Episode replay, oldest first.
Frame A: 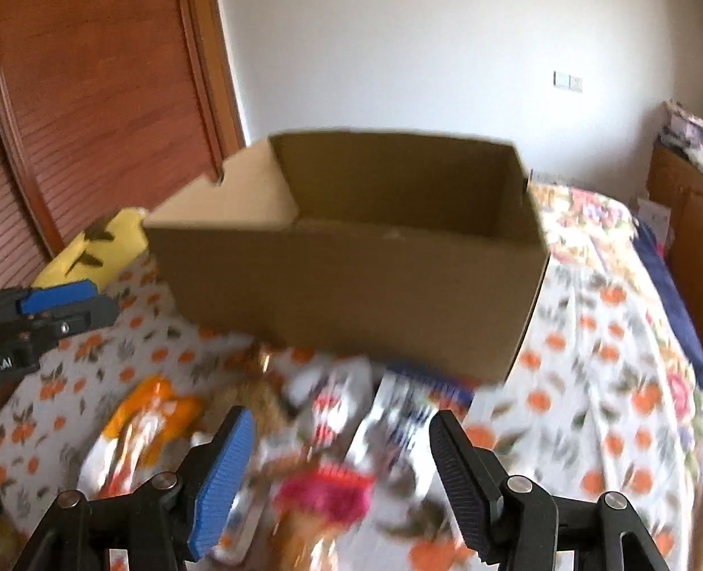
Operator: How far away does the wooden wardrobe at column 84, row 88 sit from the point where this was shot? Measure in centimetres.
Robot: 57.6 centimeters
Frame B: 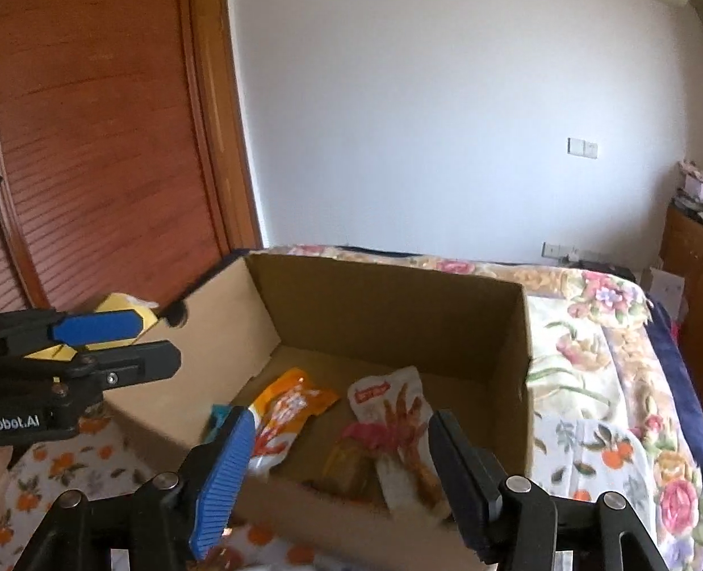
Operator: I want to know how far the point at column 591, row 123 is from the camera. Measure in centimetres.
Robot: 133.6 centimeters
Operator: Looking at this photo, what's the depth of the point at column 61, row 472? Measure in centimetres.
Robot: 24.7 centimeters
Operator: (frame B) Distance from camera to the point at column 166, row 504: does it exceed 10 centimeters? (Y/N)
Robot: N
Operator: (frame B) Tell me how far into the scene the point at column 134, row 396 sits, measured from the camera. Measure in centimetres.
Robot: 24.2 centimeters
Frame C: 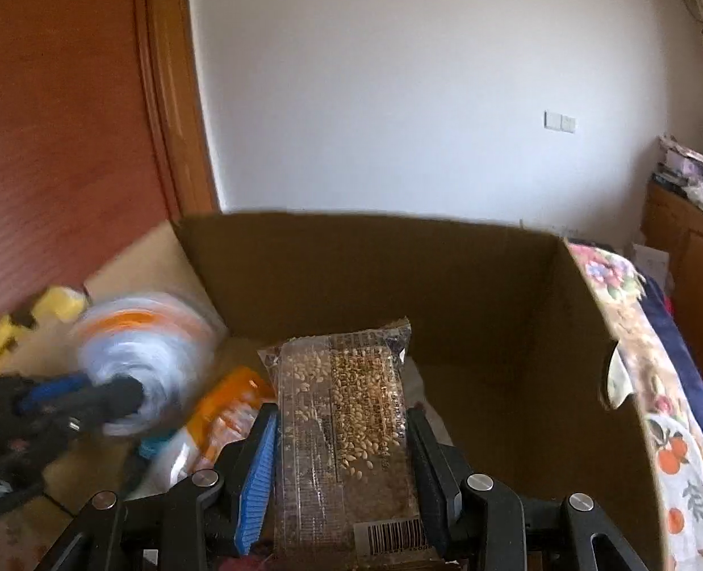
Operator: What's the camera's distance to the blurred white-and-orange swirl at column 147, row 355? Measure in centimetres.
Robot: 13.7 centimeters
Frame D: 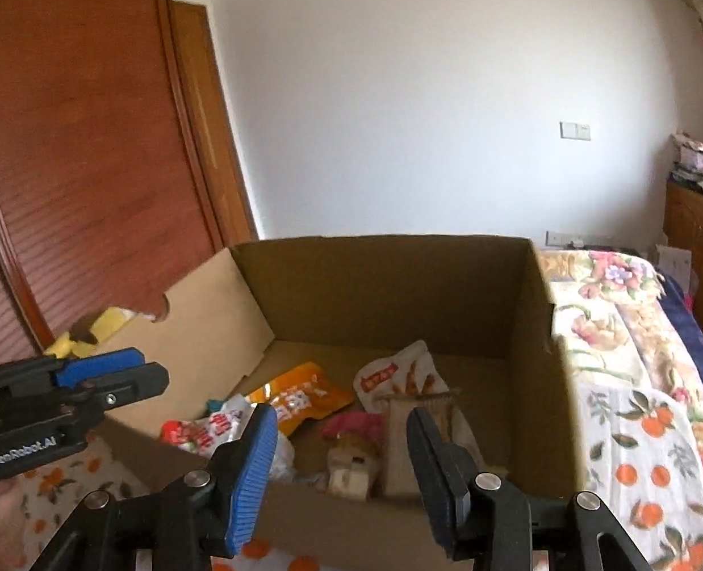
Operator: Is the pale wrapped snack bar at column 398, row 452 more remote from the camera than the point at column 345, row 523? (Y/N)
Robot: Y
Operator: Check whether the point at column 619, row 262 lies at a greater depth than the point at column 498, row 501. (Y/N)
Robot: Y
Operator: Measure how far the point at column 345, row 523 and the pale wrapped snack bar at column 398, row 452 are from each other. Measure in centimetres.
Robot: 9.3 centimeters
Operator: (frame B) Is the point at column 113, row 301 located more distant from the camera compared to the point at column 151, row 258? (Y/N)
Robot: N
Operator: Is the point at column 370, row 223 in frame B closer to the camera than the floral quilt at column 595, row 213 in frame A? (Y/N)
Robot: N
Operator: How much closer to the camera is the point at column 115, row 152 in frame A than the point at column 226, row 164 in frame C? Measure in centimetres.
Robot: 125.1 centimeters
